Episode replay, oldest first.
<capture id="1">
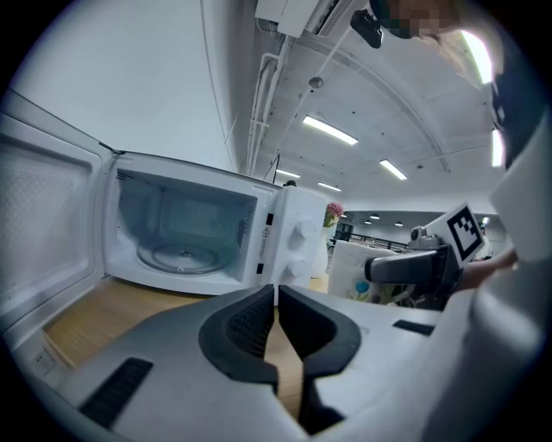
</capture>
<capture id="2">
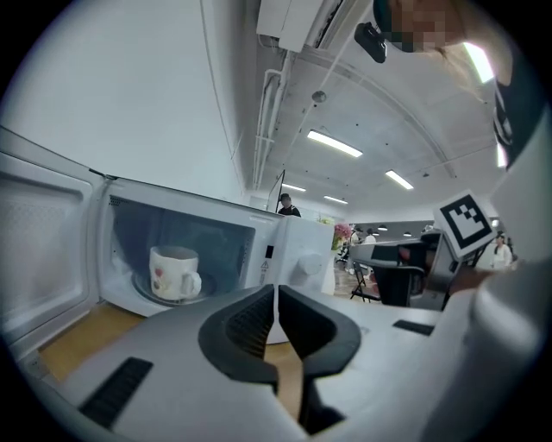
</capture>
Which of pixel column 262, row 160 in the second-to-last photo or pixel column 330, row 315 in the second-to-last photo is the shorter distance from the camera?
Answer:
Pixel column 330, row 315 in the second-to-last photo.
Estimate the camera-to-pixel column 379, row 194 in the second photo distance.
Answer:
About 483.1 cm.
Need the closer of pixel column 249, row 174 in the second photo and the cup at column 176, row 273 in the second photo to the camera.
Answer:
The cup at column 176, row 273 in the second photo.
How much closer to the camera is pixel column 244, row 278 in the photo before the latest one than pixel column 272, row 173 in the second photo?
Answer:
510.9 cm.
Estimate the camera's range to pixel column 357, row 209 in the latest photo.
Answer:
About 552.4 cm.
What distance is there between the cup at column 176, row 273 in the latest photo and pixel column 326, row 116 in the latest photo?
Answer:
About 367.0 cm.
